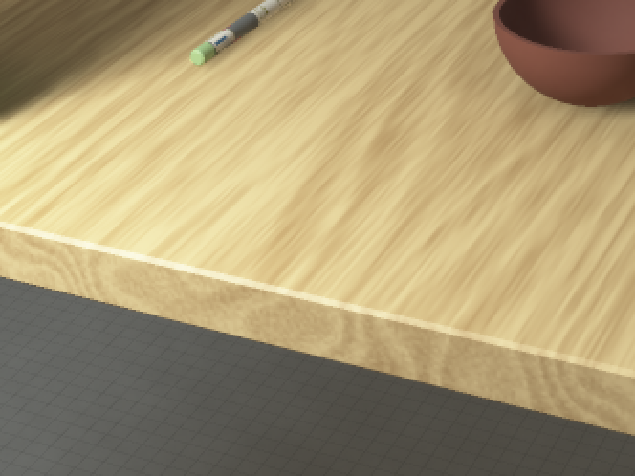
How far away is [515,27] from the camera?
92.4 cm

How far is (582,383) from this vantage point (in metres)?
0.70

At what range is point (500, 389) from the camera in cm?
72.2

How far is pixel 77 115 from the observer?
0.89 metres

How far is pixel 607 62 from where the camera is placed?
2.811 feet

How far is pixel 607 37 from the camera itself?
0.94 m

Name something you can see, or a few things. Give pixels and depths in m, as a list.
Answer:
- pen (249, 21): 0.977 m
